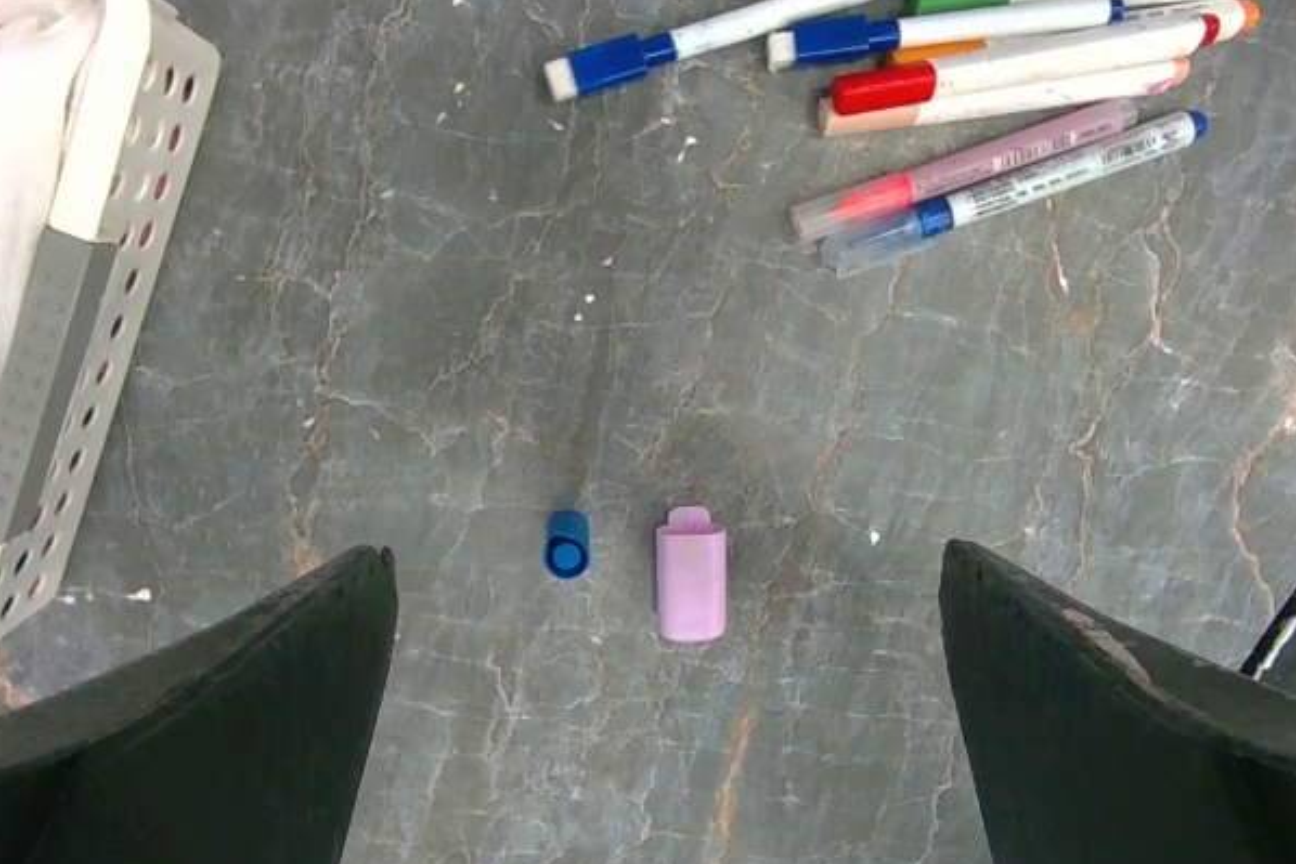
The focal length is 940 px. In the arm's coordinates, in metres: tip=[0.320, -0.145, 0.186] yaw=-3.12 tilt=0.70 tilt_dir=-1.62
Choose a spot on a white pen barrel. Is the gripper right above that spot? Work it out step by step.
White pen barrel: pixel (1084, 9)
Spot straight below the gripper: (640, 403)
Offset right in the picture ~ 0.141 m
Offset up in the picture ~ 0.124 m
Picture right, in the arm's axes = (cos(yaw), sin(yaw)) = (cos(-3.12), sin(-3.12)) = (-1.000, -0.022)
Picture up, in the arm's axes = (-sin(yaw), cos(yaw)) = (0.022, -1.000)
Move = offset right * picture right + offset up * picture up = 0.141 * (-1.000, -0.022) + 0.124 * (0.022, -1.000) = (-0.138, -0.127) m
New position = tip + move = (0.320, -0.145) + (-0.138, -0.127) = (0.182, -0.272) m
Length of the move = sqrt((-0.138)**2 + (-0.127)**2) = 0.188 m
Lined up (within 0.02 m)? 0.188 >= 0.02, so no
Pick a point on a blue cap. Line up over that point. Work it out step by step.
Blue cap: pixel (568, 529)
Spot straight below the gripper: (640, 403)
Offset right in the picture ~ -0.025 m
Offset up in the picture ~ -0.039 m
Picture right, in the arm's axes = (cos(yaw), sin(yaw)) = (cos(-3.12), sin(-3.12)) = (-1.000, -0.022)
Picture up, in the arm's axes = (-sin(yaw), cos(yaw)) = (0.022, -1.000)
Move = offset right * picture right + offset up * picture up = -0.025 * (-1.000, -0.022) + (-0.039) * (0.022, -1.000) = (0.024, 0.040) m
New position = tip + move = (0.320, -0.145) + (0.024, 0.040) = (0.344, -0.105) m
Length of the move = sqrt(0.024**2 + 0.040**2) = 0.047 m
Lined up already (within 0.02 m)? 0.047 >= 0.02, so no
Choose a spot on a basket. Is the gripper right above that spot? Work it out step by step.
Basket: pixel (122, 122)
Spot straight below the gripper: (640, 403)
Offset right in the picture ~ -0.119 m
Offset up in the picture ~ 0.080 m
Picture right, in the arm's axes = (cos(yaw), sin(yaw)) = (cos(-3.12), sin(-3.12)) = (-1.000, -0.022)
Picture up, in the arm's axes = (-sin(yaw), cos(yaw)) = (0.022, -1.000)
Move = offset right * picture right + offset up * picture up = -0.119 * (-1.000, -0.022) + 0.080 * (0.022, -1.000) = (0.121, -0.077) m
New position = tip + move = (0.320, -0.145) + (0.121, -0.077) = (0.441, -0.222) m
Length of the move = sqrt(0.121**2 + (-0.077)**2) = 0.143 m
Lined up (within 0.02 m)? 0.143 >= 0.02, so no
